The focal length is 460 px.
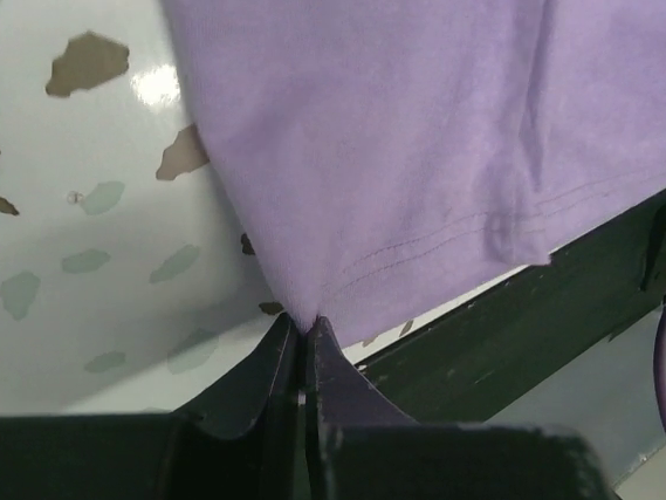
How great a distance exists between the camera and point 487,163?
0.569 ft

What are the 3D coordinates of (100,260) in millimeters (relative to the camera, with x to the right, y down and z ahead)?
(-62, 3, 121)

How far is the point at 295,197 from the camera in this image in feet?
0.445

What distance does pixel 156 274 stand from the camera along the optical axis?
132 millimetres

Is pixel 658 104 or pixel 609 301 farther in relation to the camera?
pixel 609 301

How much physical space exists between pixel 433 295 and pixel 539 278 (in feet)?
0.319

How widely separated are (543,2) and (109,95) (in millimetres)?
143

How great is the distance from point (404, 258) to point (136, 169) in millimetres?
98

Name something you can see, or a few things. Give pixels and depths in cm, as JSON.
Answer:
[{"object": "cloth", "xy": [416, 116], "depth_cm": 14.8}]

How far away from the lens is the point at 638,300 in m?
0.342

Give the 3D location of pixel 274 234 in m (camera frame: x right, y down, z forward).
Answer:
(-0.017, -0.004, 0.134)

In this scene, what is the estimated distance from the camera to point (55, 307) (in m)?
0.120

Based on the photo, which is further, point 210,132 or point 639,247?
point 639,247

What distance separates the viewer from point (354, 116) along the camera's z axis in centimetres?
13.7

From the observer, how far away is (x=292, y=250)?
0.138 metres

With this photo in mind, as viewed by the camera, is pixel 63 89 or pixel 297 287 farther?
pixel 297 287

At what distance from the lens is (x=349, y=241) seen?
155 millimetres

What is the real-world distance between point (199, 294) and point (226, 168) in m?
0.043
